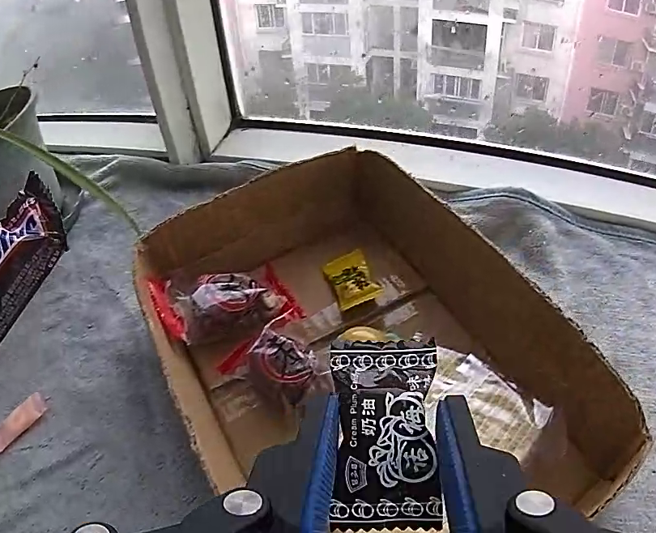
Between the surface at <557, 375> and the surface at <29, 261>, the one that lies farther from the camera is the surface at <557, 375>.
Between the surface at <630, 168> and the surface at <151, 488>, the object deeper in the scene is the surface at <630, 168>.
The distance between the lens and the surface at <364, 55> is 36.6 centimetres.
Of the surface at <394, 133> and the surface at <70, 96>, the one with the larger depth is the surface at <70, 96>.
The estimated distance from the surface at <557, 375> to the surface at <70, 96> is 54.3 centimetres.
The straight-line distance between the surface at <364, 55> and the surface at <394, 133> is 7.1 centimetres.
